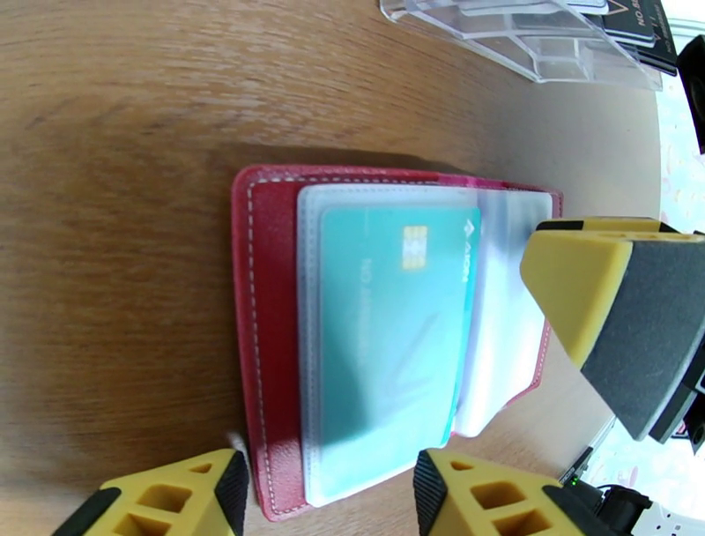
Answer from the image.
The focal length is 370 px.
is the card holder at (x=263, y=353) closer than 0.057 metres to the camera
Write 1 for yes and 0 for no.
0
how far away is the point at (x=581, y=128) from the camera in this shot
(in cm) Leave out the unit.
16.4
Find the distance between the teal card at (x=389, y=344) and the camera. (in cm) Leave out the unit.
10.0
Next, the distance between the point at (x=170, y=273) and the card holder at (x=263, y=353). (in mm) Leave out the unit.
29
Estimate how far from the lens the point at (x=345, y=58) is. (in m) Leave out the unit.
0.083
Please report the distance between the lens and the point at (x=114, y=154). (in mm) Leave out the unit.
62
